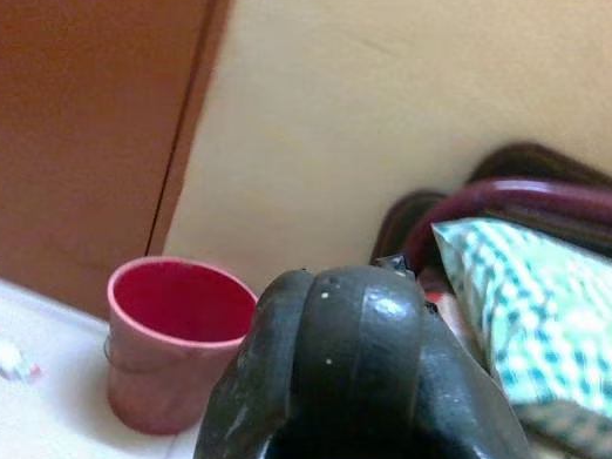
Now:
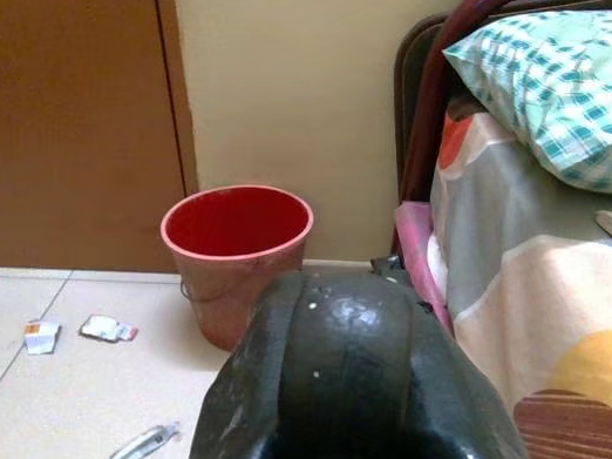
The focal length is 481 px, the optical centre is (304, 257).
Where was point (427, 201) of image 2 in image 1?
hidden
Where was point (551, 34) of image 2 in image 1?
[529, 259]
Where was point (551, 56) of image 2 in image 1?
[525, 281]
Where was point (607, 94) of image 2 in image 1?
[564, 343]
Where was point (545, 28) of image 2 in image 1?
[525, 252]
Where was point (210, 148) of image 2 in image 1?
[189, 219]
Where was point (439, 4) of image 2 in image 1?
[441, 182]
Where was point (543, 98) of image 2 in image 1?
[510, 319]
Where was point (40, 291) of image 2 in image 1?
out of view
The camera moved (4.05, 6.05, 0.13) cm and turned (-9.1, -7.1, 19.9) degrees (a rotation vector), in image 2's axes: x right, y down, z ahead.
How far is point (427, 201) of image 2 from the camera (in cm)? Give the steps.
Same point in image 1: hidden, so can't triangulate
Estimated depth ≈ 92.0 cm
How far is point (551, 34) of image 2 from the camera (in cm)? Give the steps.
Same point in image 1: (529, 259)
Lens distortion: small
With the camera's turn undone = (529, 259) rotated by (9.1, 7.1, -19.9) degrees = (584, 85)
Parallax in y = 85 − 34 = 51 px
Pixels from centre = 85 − 257 = -172 px
Depth = (focal length × move down − pixels from centre × move ahead) / parallax = (481 × 6.05 − (-172) × 0.13) / 51 = (2910.05 − (-22.36)) / 51 = 2932.41 / 51 = 57.5 cm
